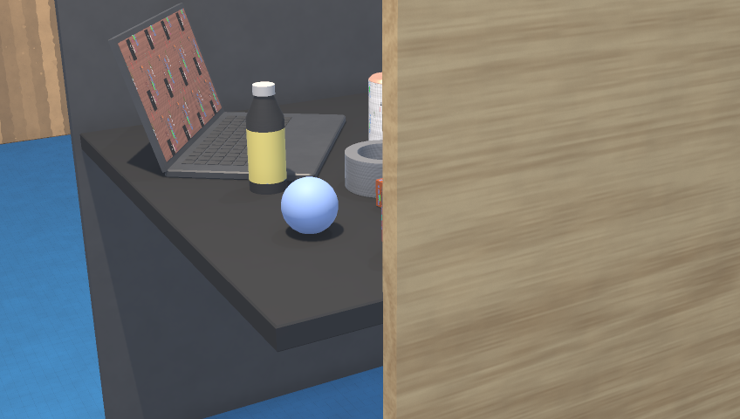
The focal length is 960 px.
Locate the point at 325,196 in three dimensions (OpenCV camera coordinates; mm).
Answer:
(-53, -15, 1136)

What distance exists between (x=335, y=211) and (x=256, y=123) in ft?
0.648

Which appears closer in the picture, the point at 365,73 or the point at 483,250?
the point at 483,250

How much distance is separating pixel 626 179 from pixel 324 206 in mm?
449

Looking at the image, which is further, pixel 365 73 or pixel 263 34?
pixel 365 73

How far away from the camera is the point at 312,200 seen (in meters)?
1.129

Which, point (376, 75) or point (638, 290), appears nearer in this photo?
point (638, 290)

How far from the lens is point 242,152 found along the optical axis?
4.732ft

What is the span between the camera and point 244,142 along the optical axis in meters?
1.485

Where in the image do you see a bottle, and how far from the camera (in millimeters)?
[265, 141], 1275 millimeters

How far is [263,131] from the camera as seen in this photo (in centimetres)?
127.0

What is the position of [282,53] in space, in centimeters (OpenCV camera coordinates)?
(-15.7, -28.0, 172.8)

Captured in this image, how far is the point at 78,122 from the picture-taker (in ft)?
5.200

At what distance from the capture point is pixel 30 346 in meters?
2.160

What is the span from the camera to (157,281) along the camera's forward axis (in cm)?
174.5

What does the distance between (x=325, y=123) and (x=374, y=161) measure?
328 millimetres

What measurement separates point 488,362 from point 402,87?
243mm

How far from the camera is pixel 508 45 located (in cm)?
66.8
